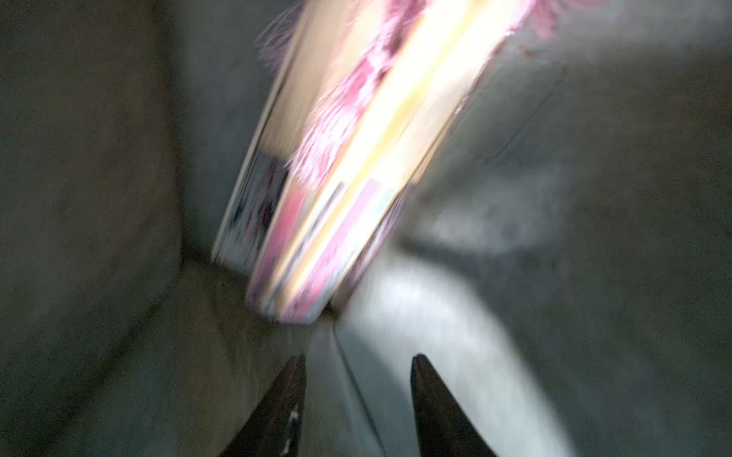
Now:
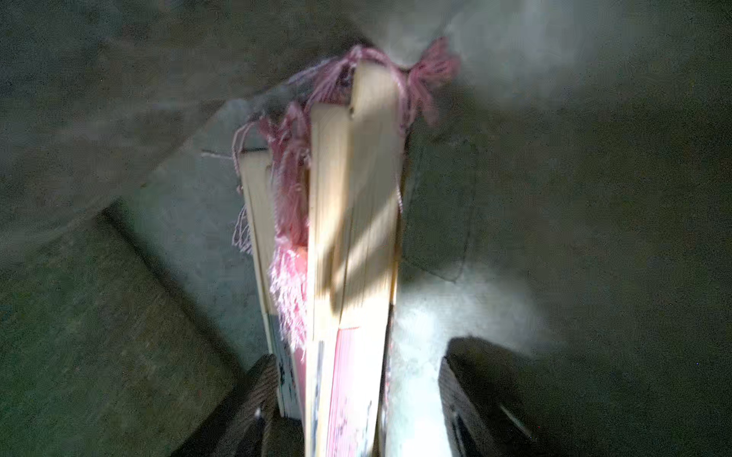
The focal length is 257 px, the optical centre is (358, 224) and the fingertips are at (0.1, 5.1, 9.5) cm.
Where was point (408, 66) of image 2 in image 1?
out of view
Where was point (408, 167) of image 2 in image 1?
[491, 65]
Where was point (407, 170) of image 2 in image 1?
[489, 67]
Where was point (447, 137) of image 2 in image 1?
[539, 54]
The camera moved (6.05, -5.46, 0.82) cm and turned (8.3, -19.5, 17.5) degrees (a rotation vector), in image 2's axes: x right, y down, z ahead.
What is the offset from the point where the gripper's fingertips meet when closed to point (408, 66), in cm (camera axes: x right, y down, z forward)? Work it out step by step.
Same point in image 1: out of view, so can't triangulate
Depth ~ 7.7 cm
Right of the camera ~ 1.5 cm
Down from the camera ~ -4.4 cm
From the fingertips = (right, down, depth) - fingertips = (1.5, -4.4, 7.7) - (0.1, 5.1, 9.5) = (1.4, -9.5, -1.8) cm
Between the fingers? no
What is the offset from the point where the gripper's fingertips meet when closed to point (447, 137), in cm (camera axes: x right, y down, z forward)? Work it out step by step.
Same point in image 1: (539, 54)
Lens distortion: small
With the camera's turn undone = (539, 54) rotated by (-8.3, 19.5, -17.5) degrees = (603, -8)
Parallax in x = 603 - 447 = 156 px
Pixels from centre = 603 - 358 = 245 px
Depth = (focal length * move right - pixels from centre * move ahead) / parallax = (257 * 6.05 - 245 * 0.82) / 156 = (1554.85 - 200.9) / 156 = 1353.95 / 156 = 8.7 cm
Right of the camera ~ 3.0 cm
Down from the camera ~ -2.7 cm
From the fingertips = (right, down, depth) - fingertips = (3.0, -2.7, 8.7) - (0.1, 5.1, 9.5) = (2.9, -7.8, -0.8) cm
Between the fingers? no
